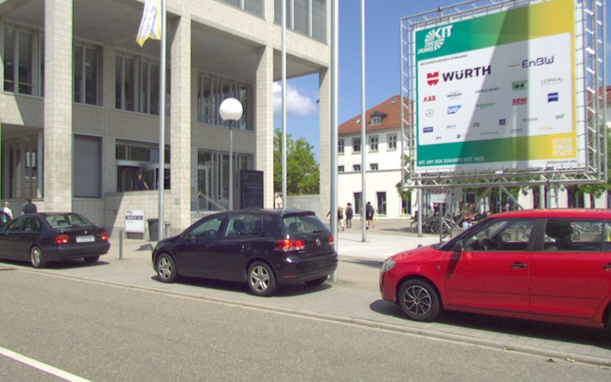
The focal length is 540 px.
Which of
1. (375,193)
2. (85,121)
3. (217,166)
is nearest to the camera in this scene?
(85,121)

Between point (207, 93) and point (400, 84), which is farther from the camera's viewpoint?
point (207, 93)

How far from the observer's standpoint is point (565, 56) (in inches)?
408

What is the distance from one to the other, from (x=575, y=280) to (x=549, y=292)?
1.08 ft

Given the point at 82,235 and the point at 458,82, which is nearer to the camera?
the point at 458,82

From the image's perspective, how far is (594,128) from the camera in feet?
33.1

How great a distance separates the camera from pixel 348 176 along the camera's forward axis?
200 ft

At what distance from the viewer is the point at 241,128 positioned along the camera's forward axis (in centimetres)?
3365

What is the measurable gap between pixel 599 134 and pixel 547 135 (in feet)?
2.57

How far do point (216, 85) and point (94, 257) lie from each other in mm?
18849

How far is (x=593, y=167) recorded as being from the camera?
1001cm

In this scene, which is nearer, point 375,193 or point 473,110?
point 473,110

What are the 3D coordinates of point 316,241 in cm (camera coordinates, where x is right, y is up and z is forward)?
(17, -85, 961)

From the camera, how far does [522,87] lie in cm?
1075

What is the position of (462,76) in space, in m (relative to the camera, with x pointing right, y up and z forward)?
(3.07, 2.21, 11.35)

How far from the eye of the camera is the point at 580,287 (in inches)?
256

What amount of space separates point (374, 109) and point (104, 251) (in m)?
65.8

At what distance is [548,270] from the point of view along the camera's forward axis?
669 cm

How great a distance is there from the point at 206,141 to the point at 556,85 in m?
22.1

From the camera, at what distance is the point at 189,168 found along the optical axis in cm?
2173

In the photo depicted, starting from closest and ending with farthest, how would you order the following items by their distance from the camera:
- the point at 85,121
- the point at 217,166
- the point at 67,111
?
the point at 67,111 → the point at 85,121 → the point at 217,166

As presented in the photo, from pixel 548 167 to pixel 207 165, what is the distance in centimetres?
2251

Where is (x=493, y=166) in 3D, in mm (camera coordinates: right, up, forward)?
(3547, 452, 10990)
